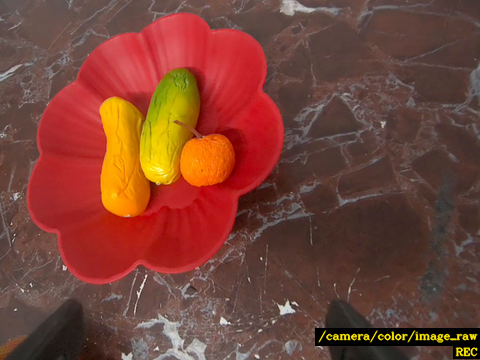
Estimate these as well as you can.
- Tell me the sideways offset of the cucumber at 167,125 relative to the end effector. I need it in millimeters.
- left: 28 mm
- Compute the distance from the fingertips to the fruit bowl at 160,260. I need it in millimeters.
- about 120 mm
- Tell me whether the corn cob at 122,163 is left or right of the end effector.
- left
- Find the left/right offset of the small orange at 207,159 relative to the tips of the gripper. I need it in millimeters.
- right: 7 mm
